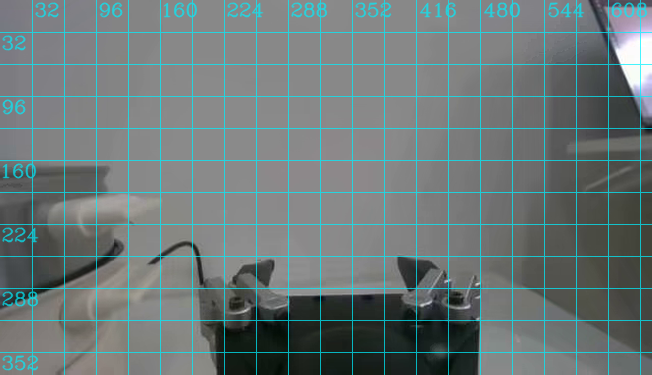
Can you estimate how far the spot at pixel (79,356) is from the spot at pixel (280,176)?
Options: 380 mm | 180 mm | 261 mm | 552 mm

380 mm

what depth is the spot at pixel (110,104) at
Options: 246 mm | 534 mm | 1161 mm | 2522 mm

534 mm

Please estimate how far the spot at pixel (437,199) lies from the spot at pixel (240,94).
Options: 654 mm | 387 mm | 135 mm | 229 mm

387 mm

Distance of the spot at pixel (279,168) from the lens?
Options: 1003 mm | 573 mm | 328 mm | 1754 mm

573 mm

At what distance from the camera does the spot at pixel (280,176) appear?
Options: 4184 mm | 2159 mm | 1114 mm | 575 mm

575 mm

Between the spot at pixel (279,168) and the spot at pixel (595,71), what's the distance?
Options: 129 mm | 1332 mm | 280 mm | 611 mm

611 mm

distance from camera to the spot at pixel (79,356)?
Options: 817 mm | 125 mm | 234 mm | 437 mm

234 mm

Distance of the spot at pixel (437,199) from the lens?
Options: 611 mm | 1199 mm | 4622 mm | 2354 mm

611 mm

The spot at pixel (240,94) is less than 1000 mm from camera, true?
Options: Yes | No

Yes

